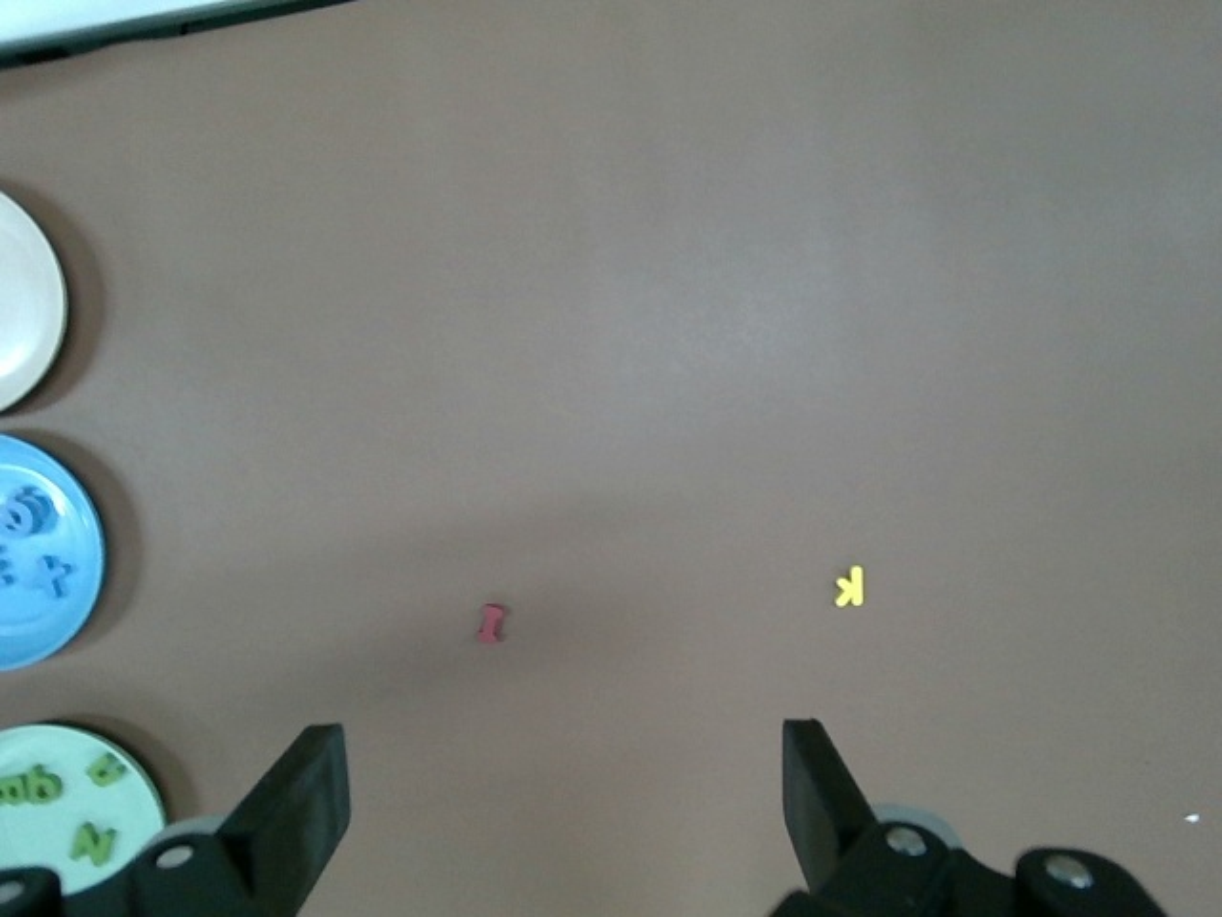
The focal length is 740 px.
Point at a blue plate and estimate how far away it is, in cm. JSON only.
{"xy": [52, 549], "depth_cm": 62.2}
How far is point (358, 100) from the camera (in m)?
0.60
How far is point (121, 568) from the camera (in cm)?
63.3
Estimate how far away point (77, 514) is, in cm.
61.8
